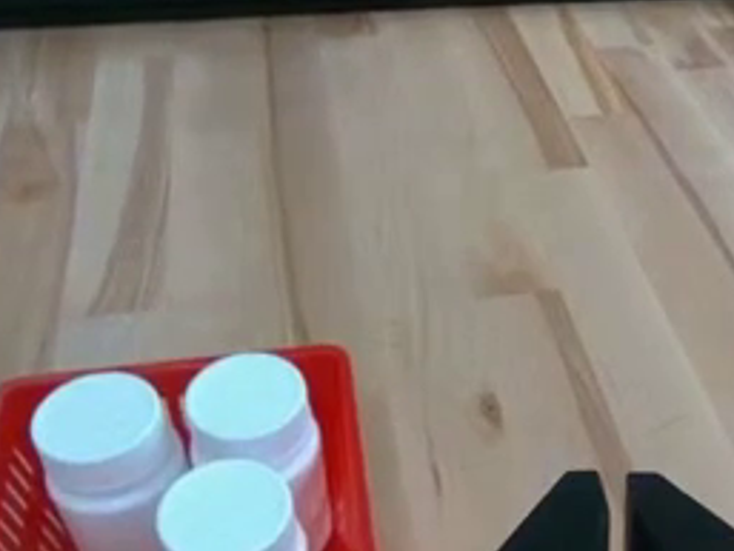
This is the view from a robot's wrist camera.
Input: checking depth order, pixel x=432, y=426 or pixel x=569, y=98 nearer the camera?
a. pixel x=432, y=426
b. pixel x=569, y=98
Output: a. pixel x=432, y=426
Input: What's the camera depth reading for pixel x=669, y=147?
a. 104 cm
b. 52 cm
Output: b. 52 cm
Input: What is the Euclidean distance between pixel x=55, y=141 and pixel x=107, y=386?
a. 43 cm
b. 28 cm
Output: b. 28 cm
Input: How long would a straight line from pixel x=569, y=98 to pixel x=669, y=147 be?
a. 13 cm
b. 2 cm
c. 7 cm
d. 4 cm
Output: c. 7 cm
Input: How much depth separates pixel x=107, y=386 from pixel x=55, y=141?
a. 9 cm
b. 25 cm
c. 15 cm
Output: b. 25 cm
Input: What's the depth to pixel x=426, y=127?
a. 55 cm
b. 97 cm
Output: a. 55 cm
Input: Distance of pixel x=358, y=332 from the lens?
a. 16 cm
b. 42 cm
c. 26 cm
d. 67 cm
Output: b. 42 cm
